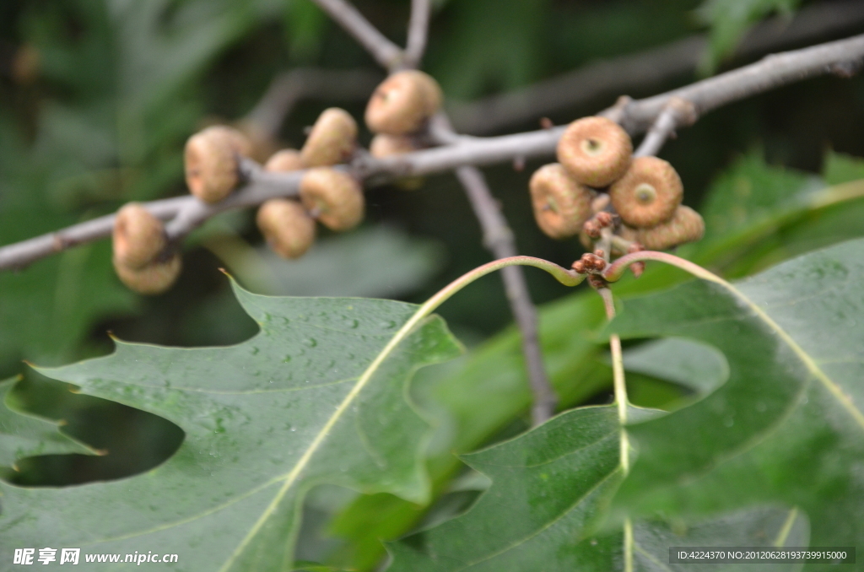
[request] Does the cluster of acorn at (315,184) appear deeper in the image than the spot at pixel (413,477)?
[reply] Yes.
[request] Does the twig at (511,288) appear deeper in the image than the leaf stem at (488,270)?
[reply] Yes.
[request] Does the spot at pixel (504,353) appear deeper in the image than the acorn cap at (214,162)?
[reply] Yes.
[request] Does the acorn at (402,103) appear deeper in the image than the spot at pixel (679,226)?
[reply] Yes.
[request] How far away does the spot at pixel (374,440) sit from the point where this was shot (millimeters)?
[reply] 124
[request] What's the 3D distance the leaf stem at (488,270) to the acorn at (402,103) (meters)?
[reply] 0.043
